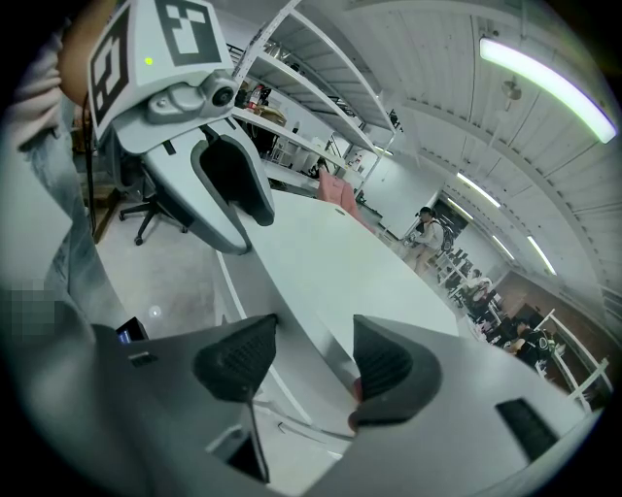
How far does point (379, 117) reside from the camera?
1.50 metres

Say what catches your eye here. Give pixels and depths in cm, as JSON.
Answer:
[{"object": "red chair", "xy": [334, 187], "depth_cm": 149.3}]

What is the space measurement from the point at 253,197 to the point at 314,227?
0.29m

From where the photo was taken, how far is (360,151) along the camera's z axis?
6.815 ft

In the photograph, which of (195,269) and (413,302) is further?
(195,269)

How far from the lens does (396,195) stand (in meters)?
4.95

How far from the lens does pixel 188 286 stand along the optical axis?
757 millimetres

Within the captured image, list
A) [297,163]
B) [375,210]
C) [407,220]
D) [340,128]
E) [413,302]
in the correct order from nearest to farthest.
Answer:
[413,302] < [340,128] < [297,163] < [407,220] < [375,210]

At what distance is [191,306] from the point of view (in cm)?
68.8

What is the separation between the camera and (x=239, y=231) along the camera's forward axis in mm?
107

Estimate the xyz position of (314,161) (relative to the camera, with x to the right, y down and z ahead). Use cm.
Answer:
(4.8, -238.4, 394.6)

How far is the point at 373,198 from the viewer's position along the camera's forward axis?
5.57 metres

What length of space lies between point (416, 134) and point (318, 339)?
4.69m

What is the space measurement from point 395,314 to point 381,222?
5.98 meters

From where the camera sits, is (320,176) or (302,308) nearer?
(302,308)

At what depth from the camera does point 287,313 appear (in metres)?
0.10

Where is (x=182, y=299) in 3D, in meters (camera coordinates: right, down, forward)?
(-0.790, 0.342, 0.679)

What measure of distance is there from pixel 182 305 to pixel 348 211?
5.739ft
